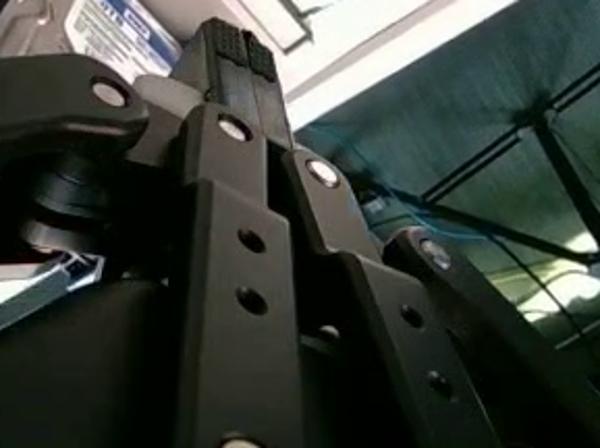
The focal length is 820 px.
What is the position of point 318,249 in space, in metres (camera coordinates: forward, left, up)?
(0.110, -0.002, -0.003)

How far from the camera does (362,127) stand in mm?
1399

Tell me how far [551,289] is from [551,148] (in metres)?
0.384

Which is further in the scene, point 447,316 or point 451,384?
point 447,316

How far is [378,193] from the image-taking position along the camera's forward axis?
55.11 inches

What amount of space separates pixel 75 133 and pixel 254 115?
0.042 metres

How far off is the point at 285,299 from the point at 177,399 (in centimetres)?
2.2

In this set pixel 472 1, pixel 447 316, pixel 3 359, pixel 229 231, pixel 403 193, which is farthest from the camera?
pixel 403 193

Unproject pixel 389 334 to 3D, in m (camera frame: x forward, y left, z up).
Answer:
(0.093, -0.009, -0.012)

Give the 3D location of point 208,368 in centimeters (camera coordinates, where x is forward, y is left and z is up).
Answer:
(7.5, 0.8, -1.3)

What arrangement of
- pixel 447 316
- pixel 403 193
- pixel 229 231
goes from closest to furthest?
1. pixel 229 231
2. pixel 447 316
3. pixel 403 193

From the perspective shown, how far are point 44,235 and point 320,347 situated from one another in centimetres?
4.2

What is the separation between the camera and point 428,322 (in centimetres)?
10.1

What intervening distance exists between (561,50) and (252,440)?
1.360m

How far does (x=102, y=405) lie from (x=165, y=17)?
1.000 ft

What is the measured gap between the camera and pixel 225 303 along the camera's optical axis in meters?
0.084

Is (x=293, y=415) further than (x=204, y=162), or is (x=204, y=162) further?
(x=204, y=162)

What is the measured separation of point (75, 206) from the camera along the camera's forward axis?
0.365ft

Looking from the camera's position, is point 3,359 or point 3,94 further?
point 3,94

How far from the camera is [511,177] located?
146.3 centimetres

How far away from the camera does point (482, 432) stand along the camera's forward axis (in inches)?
3.44

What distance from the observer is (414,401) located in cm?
8.5

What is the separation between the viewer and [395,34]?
0.378 meters
